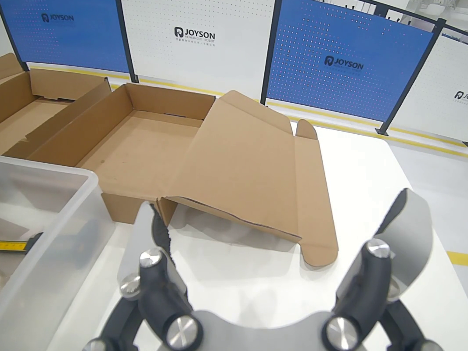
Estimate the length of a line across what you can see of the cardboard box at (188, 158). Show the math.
Actual size ≈ 48.2 cm
Edge pixels: (61, 130), (327, 190)
Size in the image = √((327 - 61)² + (190 - 130)²) = 273 px
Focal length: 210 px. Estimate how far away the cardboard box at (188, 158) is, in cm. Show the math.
Depth = focal length × actual size / size in the image = 210 × 48.2 / 273 = 37.1 cm
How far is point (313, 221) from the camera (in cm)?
35.5
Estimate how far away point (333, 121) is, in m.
2.411
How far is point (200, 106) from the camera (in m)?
0.500
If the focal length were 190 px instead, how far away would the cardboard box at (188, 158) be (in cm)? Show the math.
Depth = focal length × actual size / size in the image = 190 × 48.2 / 273 = 33.5 cm
